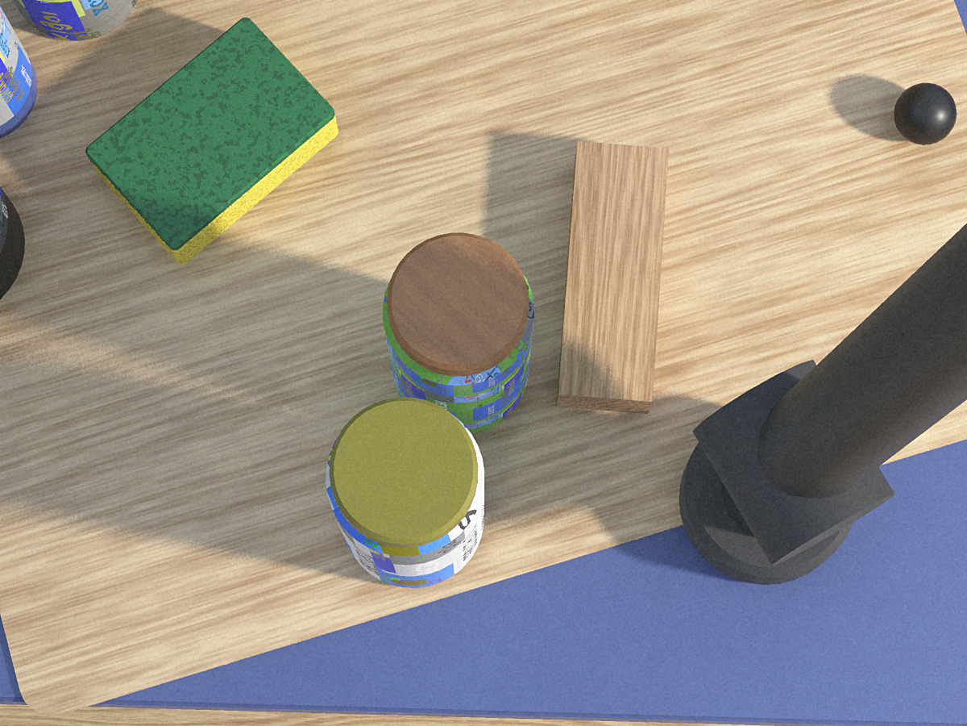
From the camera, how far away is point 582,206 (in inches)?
41.14

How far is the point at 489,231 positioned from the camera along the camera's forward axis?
42.20 inches

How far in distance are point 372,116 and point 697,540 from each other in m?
0.266

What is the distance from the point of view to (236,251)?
107.0cm

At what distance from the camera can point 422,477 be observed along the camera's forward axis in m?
0.905

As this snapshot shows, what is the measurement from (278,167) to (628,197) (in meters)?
0.169

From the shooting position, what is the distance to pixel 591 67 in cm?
109.1

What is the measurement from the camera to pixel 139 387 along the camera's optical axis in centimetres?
105.5

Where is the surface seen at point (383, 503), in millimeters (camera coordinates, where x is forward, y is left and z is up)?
(903, 41, -58)

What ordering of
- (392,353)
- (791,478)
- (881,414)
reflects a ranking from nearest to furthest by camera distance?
(881,414)
(791,478)
(392,353)

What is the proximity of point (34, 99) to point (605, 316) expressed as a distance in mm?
305

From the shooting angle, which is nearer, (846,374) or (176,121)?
(846,374)

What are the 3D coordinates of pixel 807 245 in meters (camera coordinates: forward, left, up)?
(1.071, -0.159, 0.057)

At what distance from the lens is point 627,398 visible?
40.33 inches

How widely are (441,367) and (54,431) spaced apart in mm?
233

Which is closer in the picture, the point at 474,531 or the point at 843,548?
the point at 474,531

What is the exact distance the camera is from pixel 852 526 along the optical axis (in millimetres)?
1043

